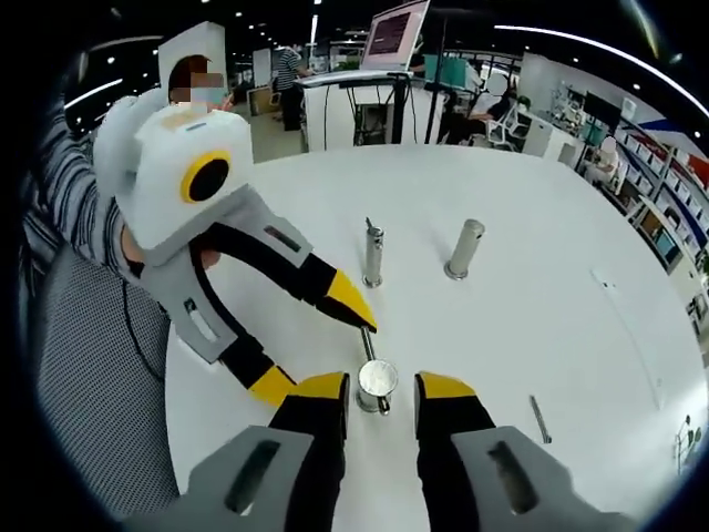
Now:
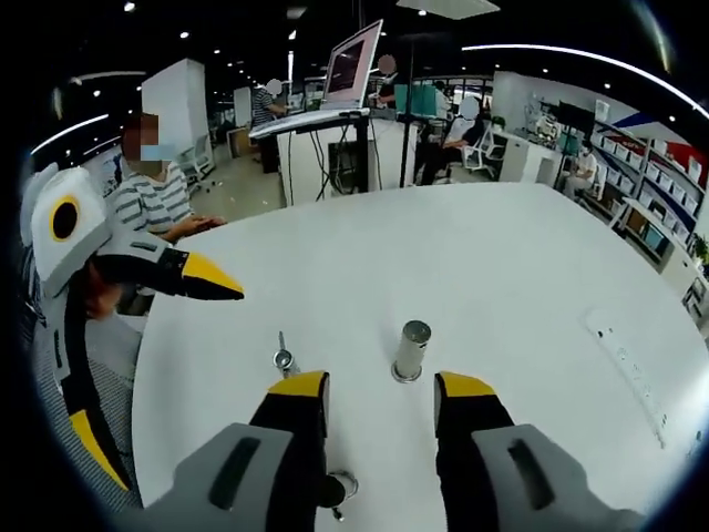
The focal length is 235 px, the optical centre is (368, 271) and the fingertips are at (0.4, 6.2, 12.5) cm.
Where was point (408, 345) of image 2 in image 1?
[466, 236]
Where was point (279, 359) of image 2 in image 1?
[373, 231]
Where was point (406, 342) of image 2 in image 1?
[464, 233]
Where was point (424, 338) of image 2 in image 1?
[480, 230]
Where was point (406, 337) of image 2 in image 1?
[465, 229]
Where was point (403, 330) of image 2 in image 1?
[464, 225]
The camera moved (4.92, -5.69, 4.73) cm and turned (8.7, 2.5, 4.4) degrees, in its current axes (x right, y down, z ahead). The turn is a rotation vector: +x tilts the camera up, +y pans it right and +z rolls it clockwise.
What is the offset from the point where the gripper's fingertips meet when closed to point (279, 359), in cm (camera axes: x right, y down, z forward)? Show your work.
Same point in image 1: (373, 231)
Lens distortion: too large to triangulate
Estimated depth ≈ 13.3 cm
Right of the camera ≈ -5.6 cm
Down from the camera ≈ 5.6 cm
From the fingertips = (right, down, depth) - fingertips = (-5.6, 5.6, 13.3) - (0.4, 6.2, 12.5) = (-6.0, -0.6, 0.8) cm
Is that point where the fingertips would close? no
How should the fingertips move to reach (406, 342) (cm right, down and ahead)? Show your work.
Same point in image 1: (464, 233)
Lens distortion: too large to triangulate
Estimated depth ≈ 15.2 cm
Right of the camera ≈ 2.6 cm
Down from the camera ≈ 4.8 cm
From the fingertips = (right, down, depth) - fingertips = (2.6, 4.8, 15.2) - (0.4, 6.2, 12.5) = (2.2, -1.4, 2.7) cm
Is that point where the fingertips would close? no
